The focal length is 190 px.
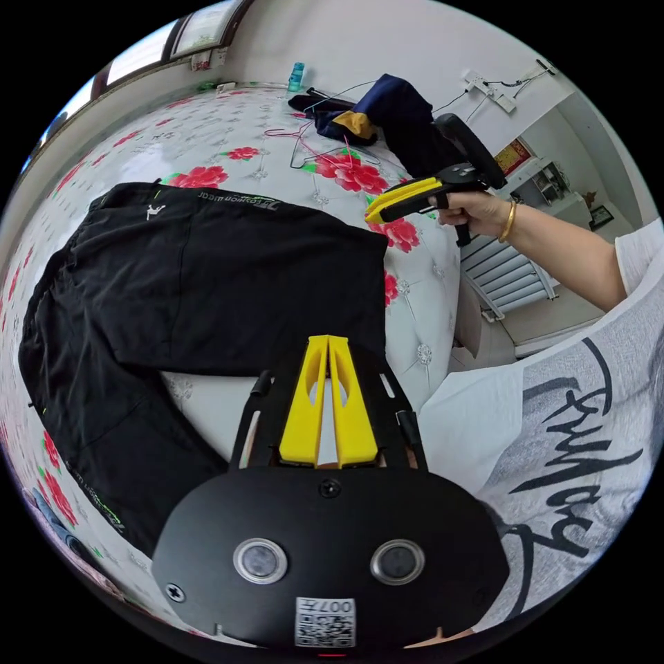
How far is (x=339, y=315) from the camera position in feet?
0.817

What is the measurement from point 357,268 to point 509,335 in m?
2.536

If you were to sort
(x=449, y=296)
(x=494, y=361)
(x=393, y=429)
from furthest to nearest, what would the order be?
1. (x=494, y=361)
2. (x=449, y=296)
3. (x=393, y=429)

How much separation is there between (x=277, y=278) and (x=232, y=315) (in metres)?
0.073

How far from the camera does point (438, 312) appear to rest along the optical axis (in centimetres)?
31.5

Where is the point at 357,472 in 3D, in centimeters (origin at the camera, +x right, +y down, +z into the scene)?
(0.7, 4.0, 5.0)

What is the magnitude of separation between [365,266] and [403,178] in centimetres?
41.2

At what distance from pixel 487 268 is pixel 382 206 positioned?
153.5cm

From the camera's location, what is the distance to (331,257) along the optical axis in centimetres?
26.6

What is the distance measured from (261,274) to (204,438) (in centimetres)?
20.2

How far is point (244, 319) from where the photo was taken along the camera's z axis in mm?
209

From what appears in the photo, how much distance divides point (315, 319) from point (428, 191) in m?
0.212

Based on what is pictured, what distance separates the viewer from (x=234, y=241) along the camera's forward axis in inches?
8.98

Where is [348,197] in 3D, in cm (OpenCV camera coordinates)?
(2.9, -28.0, 33.1)

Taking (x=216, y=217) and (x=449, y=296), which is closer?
(x=216, y=217)

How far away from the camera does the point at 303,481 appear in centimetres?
4.7

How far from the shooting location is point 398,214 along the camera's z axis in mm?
202

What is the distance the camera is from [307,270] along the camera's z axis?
0.249 m

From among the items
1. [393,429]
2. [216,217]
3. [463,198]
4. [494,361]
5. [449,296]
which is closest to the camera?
[393,429]

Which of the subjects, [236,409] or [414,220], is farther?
[414,220]

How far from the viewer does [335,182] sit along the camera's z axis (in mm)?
334

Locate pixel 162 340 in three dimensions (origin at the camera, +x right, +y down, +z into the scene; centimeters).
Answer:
(-18.5, 0.3, 16.1)

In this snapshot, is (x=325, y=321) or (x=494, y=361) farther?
(x=494, y=361)
